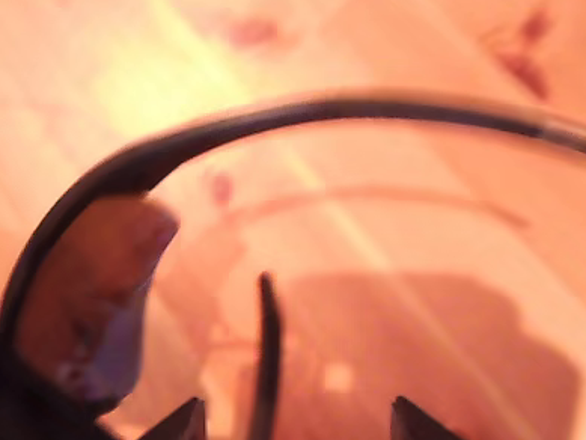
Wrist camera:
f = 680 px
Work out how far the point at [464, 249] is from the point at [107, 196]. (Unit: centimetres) around 16.1 centimetres
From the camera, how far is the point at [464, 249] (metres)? around 0.288 metres
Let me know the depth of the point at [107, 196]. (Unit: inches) around 7.3 inches
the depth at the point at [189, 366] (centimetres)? around 30.2 centimetres
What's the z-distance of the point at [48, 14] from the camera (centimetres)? around 39.7 centimetres
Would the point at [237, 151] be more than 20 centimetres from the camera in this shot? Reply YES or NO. YES
